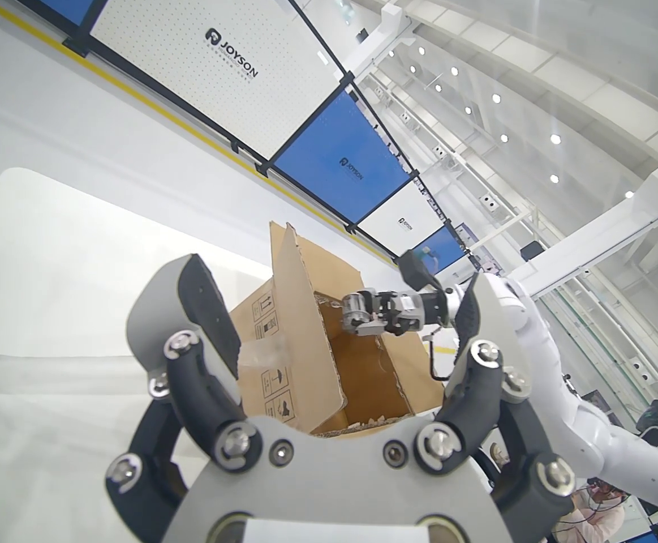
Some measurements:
### From the camera, how far is the spot at (310,102) in feet? Round it.
7

### What's the front-to-back distance from the spot at (94,242) to the spot at (285,70), relative to the camera in feet? Round it.
5

### what depth is the spot at (240,297) at
[feet] Round it.
2

### Is the gap between the camera and the spot at (157,184) smaller than 3 feet? True or false?
False.

### Tell me which of the spot at (579,193) and the spot at (86,537) is more distant from the lens.
spot at (579,193)

